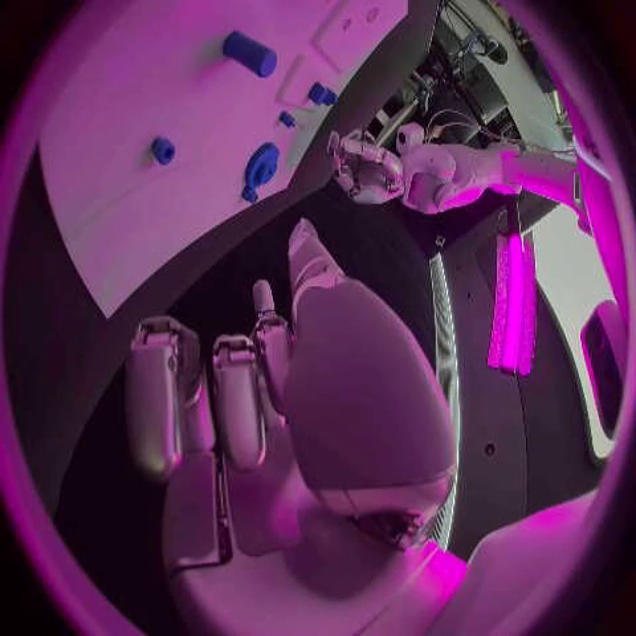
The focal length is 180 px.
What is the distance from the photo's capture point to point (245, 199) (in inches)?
9.60

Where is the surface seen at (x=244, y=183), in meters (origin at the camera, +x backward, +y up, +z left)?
(-0.226, 0.160, 0.102)

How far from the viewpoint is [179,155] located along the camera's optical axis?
0.102 meters

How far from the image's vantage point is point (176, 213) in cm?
14.7

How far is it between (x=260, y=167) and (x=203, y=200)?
8.9 cm

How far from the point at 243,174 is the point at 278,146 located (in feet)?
0.238

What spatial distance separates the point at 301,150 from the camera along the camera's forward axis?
29.5 cm

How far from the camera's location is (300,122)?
21.6 centimetres

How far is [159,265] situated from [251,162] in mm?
158

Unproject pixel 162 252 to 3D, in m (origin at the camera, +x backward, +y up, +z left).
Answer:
(-0.159, 0.061, 0.175)

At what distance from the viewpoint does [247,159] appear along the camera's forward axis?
19.1cm

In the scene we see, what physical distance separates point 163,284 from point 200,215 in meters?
0.102

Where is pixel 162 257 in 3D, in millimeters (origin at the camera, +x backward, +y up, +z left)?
(-164, 58, 180)

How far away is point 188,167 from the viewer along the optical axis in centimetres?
12.1

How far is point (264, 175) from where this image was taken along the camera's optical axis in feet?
0.728

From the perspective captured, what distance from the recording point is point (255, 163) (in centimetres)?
19.8
